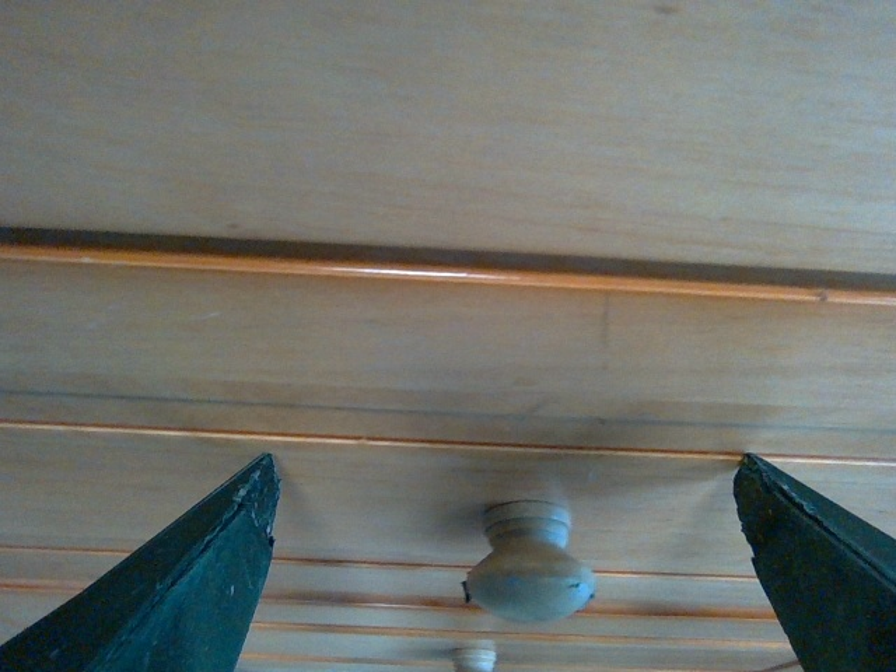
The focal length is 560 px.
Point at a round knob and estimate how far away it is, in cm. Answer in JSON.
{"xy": [528, 569], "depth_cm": 10.5}
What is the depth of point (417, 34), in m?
0.050
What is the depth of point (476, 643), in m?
0.222
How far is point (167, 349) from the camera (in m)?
0.081
